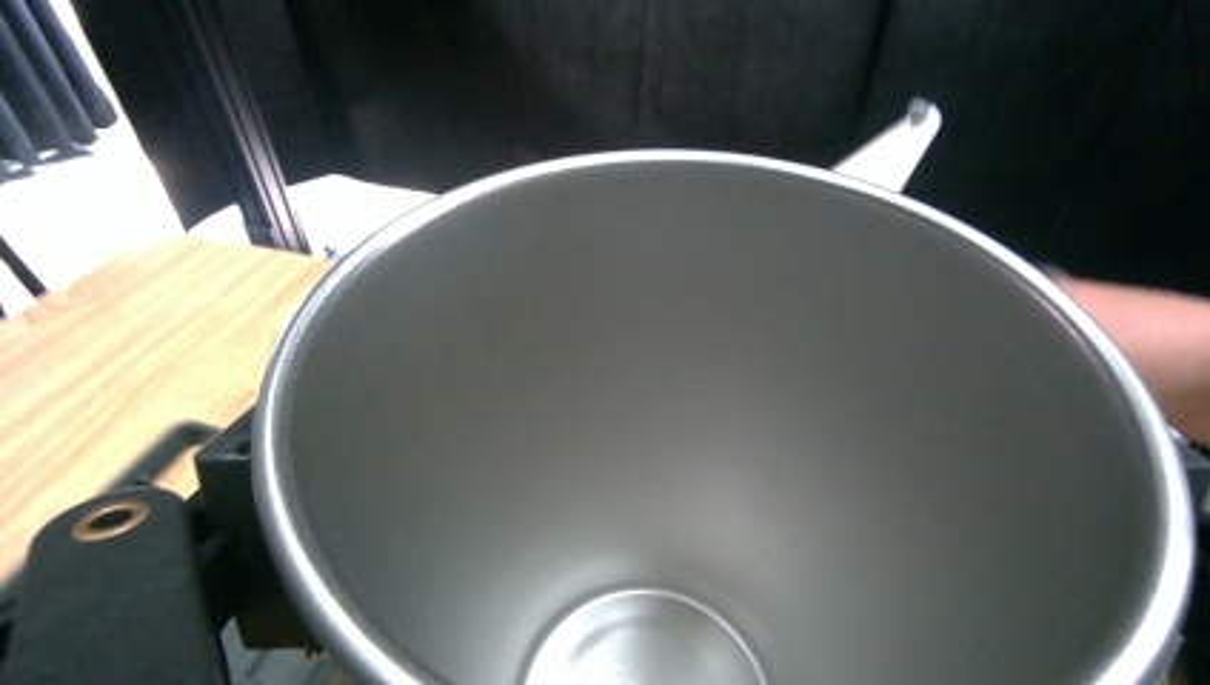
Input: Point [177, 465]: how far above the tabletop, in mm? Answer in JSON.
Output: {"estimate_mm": 0}
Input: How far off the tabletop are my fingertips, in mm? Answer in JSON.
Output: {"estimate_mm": 171}
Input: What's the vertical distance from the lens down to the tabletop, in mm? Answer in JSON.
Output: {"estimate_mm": 250}
